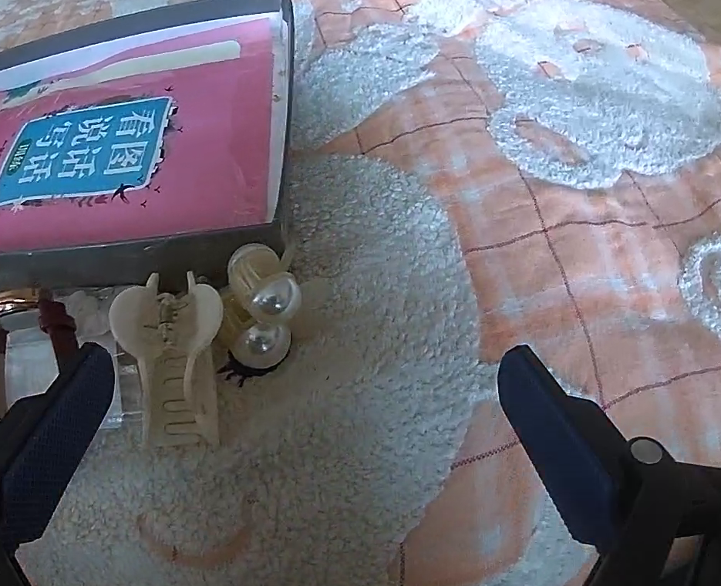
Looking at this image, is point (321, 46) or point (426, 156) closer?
point (426, 156)

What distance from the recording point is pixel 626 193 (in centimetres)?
21.5

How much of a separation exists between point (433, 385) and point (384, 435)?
0.081 feet

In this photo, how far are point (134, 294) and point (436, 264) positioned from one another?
0.118 metres

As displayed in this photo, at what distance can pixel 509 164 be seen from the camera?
0.723 feet

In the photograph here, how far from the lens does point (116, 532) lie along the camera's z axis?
0.140m

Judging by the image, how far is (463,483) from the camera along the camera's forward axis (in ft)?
0.488

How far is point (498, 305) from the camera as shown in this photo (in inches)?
7.07

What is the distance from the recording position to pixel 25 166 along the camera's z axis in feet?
0.797

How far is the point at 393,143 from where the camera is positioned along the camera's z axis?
0.775 ft

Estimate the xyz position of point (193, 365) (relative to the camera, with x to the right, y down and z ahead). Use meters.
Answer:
(-0.057, 0.026, 0.156)

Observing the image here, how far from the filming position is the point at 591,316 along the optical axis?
0.177 meters

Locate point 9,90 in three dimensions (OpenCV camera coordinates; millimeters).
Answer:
(-311, -170, 306)

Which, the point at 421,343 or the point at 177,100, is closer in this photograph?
the point at 421,343

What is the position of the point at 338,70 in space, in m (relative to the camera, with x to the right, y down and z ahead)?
(-0.012, -0.140, 0.276)

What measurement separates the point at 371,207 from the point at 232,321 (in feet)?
0.279

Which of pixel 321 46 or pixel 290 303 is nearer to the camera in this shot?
pixel 290 303

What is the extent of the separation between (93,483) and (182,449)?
3.9 cm

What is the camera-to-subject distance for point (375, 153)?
236 mm

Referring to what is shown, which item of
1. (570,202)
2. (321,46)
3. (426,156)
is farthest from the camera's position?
(321,46)

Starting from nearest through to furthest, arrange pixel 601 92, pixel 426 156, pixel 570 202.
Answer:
pixel 570 202 → pixel 426 156 → pixel 601 92

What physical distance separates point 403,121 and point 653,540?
9.15 inches

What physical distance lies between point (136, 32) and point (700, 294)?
40.7cm
